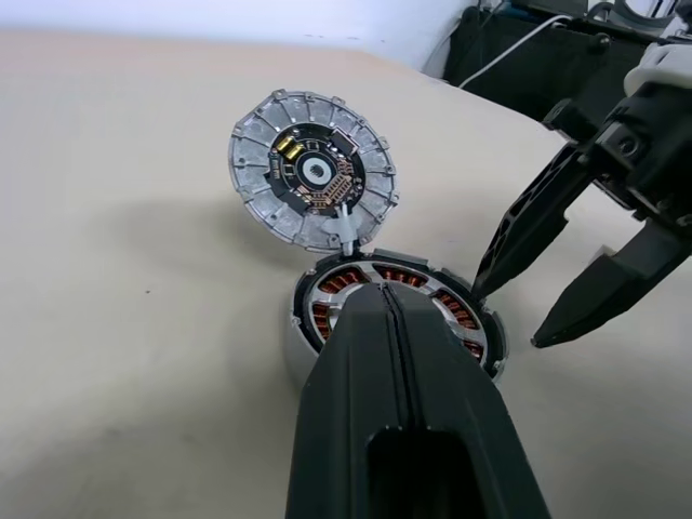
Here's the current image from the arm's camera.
Question: Is the lid wider than a width of 0.13 m?
(A) Yes (B) No
Answer: (B)

Question: For the lid @ x=314, y=172 to reach the location of the round silver-grey metal motor assembly @ x=325, y=287, what distances along the camera's left/right, up/down and forward/back are needed?
(A) right by 0.007 m / up by 0.053 m / back by 0.034 m (B) right by 0.007 m / down by 0.053 m / back by 0.034 m
Answer: (B)

